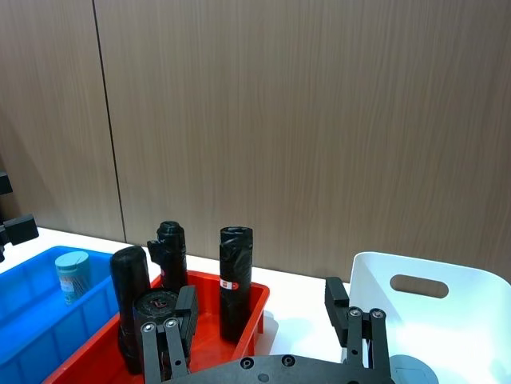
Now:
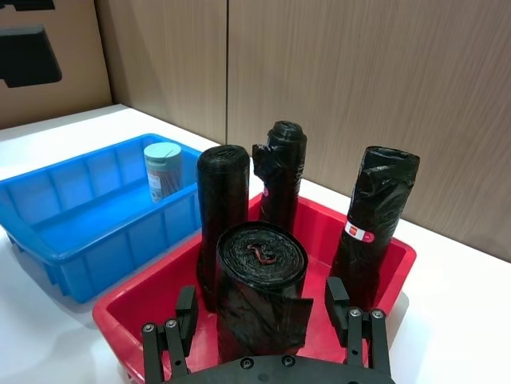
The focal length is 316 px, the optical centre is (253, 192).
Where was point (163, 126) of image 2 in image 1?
[64, 237]
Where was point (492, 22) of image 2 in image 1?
[281, 142]
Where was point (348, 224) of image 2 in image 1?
[221, 280]
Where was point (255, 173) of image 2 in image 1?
[152, 260]
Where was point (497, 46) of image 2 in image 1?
[288, 154]
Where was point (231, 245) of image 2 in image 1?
[141, 303]
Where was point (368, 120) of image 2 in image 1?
[230, 205]
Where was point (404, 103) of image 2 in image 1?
[249, 191]
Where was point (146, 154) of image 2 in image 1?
[57, 264]
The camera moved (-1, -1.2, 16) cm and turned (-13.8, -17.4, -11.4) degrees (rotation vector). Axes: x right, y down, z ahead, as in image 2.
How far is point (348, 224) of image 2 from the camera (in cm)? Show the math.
Match in image 1: (221, 280)
Lens distortion: small
With the camera's turn undone = (221, 280) rotated by (13.8, 17.4, 11.4) degrees = (308, 204)
Disparity in x = 308 - 348 = -40 px
Pixels from centre = 308 - 253 = 55 px
Depth = (focal length · move right - pixels from centre · move ahead) / disparity = (316 · (-1) - 55 · 16) / (-40) = (-316 - 880) / (-40) = -1196 / (-40) = 29.9 cm
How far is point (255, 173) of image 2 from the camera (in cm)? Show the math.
Match in image 1: (152, 260)
Lens distortion: small
With the camera's turn undone = (152, 260) rotated by (13.8, 17.4, 11.4) degrees = (249, 171)
Disparity in x = 249 - 255 = -6 px, too small to triangulate
Estimated depth ≈ 33.0 cm
